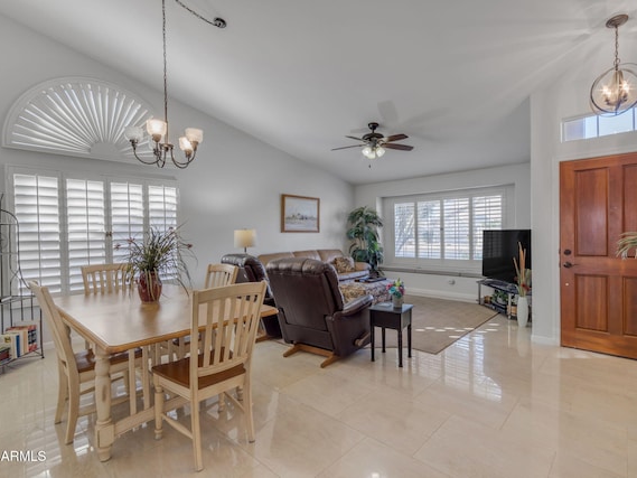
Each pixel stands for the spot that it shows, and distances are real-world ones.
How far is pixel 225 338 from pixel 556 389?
277 cm

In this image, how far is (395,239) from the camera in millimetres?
7717

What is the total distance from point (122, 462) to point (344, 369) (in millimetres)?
1888

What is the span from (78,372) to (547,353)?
14.1 ft

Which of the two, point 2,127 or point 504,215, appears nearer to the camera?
point 2,127

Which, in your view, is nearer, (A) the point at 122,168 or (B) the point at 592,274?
(B) the point at 592,274

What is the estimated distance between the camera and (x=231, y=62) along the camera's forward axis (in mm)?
3898

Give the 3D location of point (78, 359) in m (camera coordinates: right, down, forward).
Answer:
(-1.65, 0.84, 2.28)

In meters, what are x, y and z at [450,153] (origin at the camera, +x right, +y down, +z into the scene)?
(2.29, -1.47, 5.61)

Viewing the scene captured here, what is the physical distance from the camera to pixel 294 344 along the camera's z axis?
369cm

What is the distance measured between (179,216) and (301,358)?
118 inches

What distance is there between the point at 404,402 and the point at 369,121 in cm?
369

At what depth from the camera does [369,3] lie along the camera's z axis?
108 inches

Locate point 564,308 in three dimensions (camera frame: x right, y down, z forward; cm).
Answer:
(280, 79, 366)

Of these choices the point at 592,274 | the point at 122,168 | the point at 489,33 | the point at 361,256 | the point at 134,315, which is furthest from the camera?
the point at 361,256

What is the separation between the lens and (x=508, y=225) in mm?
5987

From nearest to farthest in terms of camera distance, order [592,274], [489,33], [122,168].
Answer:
1. [489,33]
2. [592,274]
3. [122,168]

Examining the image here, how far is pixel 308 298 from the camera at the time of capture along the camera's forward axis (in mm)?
3225

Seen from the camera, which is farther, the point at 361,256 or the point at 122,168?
the point at 361,256

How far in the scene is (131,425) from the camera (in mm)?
2096

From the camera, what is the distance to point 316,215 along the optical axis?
715 centimetres

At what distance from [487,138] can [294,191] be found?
3606 millimetres

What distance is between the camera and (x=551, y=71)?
11.4ft
